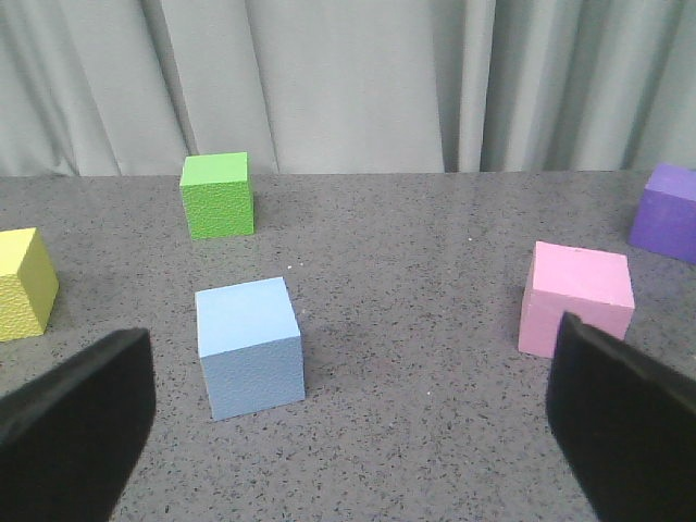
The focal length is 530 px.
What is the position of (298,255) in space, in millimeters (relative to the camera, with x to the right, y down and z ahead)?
(-47, 17, 497)

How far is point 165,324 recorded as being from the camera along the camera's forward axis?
1.384 feet

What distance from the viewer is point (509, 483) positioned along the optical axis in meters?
0.307

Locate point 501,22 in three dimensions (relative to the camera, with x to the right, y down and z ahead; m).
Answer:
(0.162, -0.227, 0.568)

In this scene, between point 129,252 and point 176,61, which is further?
point 176,61

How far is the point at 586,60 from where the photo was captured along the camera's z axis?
605mm

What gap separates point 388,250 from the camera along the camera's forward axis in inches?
19.64

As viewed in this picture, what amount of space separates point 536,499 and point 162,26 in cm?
53.7

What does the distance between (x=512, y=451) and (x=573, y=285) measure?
11.5 cm

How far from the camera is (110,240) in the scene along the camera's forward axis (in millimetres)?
521

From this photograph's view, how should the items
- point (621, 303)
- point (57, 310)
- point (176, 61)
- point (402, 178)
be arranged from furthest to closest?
point (402, 178) > point (176, 61) > point (57, 310) > point (621, 303)

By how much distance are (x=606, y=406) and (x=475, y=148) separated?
566 mm

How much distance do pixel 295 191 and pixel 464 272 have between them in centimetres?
22.1

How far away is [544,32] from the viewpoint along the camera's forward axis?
0.558 meters

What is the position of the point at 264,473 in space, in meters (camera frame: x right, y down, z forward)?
(-0.049, 0.139, 0.315)

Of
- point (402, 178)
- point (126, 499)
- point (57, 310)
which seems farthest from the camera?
point (402, 178)

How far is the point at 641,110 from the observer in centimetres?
62.5

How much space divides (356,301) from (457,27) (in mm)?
317

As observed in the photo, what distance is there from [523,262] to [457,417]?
0.186m

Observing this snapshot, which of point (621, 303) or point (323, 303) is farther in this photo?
point (323, 303)

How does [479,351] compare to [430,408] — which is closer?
[430,408]

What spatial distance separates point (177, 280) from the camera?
1.538 feet

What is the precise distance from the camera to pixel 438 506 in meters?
0.297
